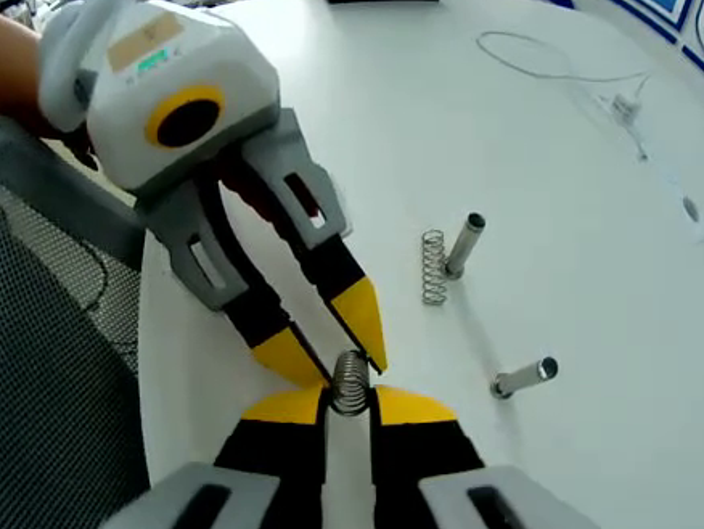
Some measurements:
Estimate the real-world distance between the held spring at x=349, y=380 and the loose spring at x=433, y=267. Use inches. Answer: 4.6 in
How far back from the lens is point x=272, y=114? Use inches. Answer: 5.1 in
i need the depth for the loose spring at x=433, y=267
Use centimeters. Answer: 22.7 cm
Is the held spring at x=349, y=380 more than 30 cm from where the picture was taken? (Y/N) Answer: N
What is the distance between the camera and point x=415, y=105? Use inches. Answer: 12.6 in
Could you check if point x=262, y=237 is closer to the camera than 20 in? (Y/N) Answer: Y
